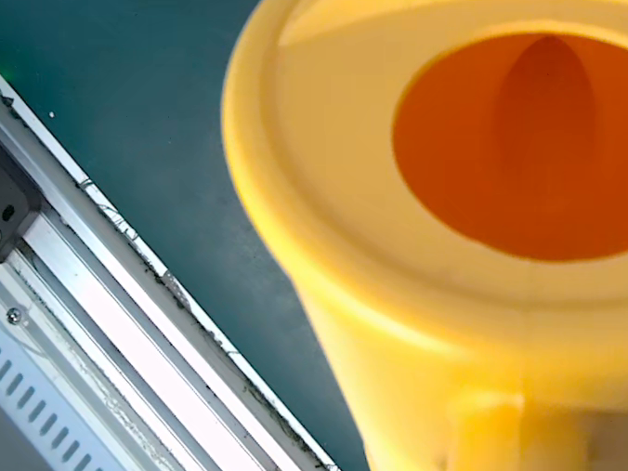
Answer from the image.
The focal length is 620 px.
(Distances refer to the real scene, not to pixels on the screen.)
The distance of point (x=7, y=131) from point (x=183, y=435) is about 0.207 meters.
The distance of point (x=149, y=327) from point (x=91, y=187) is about 0.087 meters.
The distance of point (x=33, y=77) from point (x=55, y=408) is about 0.194 meters.
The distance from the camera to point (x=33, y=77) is 0.435 meters.
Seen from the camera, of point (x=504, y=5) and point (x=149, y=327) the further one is point (x=149, y=327).
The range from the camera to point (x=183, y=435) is 0.425 meters.
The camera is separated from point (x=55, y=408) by 0.460 meters.
